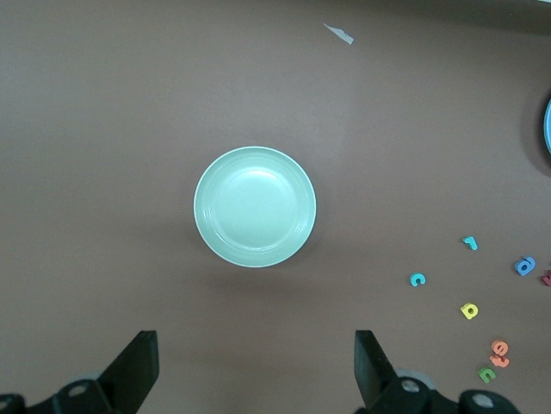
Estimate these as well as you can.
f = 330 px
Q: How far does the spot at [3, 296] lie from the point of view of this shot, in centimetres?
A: I'd estimate 57.5 cm.
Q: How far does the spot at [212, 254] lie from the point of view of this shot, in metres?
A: The depth is 0.574 m.
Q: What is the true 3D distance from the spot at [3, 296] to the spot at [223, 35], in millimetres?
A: 581 mm
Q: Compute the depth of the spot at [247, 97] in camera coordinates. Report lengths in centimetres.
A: Looks like 54.6 cm.
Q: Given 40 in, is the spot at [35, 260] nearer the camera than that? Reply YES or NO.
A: YES
